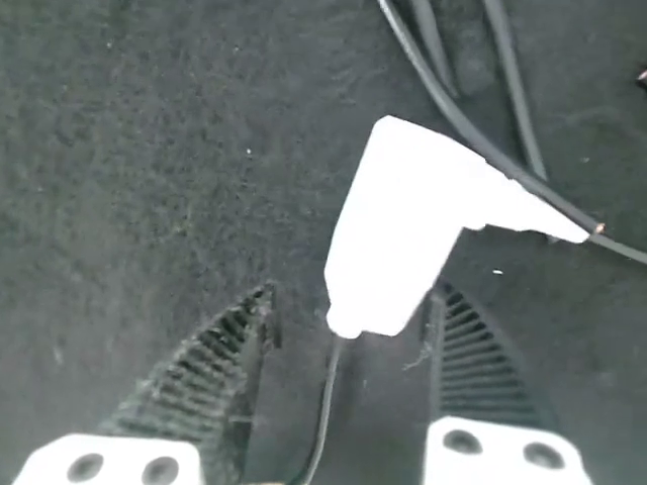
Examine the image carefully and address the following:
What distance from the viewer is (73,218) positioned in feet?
0.428

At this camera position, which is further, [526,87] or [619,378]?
[619,378]

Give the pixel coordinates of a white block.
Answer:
(404, 236)

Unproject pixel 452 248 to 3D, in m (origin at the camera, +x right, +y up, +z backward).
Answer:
(0.039, -0.003, -0.133)

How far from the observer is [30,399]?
155 mm

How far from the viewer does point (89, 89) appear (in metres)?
0.117

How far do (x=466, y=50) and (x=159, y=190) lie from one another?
88 millimetres

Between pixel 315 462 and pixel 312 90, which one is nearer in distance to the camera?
pixel 312 90

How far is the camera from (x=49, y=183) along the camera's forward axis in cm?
12.7

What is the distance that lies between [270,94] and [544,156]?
2.92 inches

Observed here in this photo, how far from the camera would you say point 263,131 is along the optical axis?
121 millimetres

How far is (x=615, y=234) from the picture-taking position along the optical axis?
13.1cm

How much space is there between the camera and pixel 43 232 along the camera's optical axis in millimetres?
132

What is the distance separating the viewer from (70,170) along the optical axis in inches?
4.93

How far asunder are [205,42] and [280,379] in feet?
0.336

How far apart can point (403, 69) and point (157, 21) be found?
6.1 cm

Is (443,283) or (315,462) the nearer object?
(443,283)

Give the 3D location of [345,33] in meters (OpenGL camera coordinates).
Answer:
(0.007, 0.049, -0.112)
